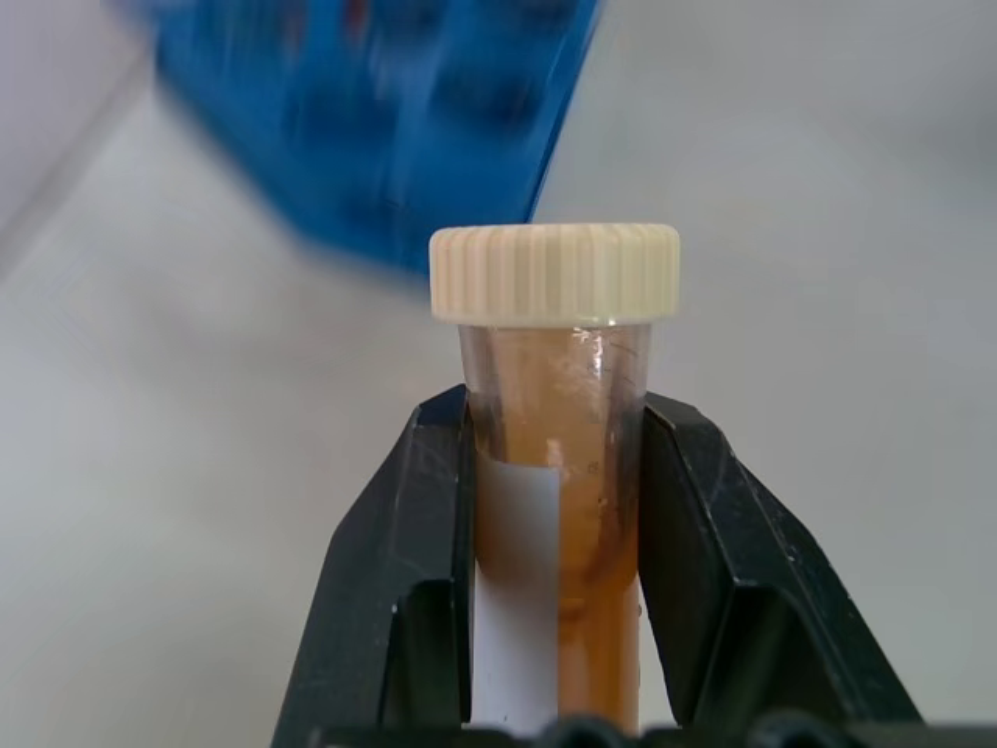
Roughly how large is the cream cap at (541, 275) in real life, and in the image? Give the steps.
Real span ≈ 3.3 cm
Opposite edges: (430, 275), (678, 275)
Span in pixels = 678 - 430 = 248 px
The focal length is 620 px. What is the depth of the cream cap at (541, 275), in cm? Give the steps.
Distance = focal length · real span / span in pixels = 620 · 3.3 / 248 = 8.2 cm
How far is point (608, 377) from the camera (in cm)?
8.0
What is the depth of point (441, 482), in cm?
7.4
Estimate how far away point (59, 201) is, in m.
0.20
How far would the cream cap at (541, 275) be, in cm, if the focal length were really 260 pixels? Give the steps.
Distance = focal length · real span / span in pixels = 260 · 3.3 / 248 = 3.5 cm
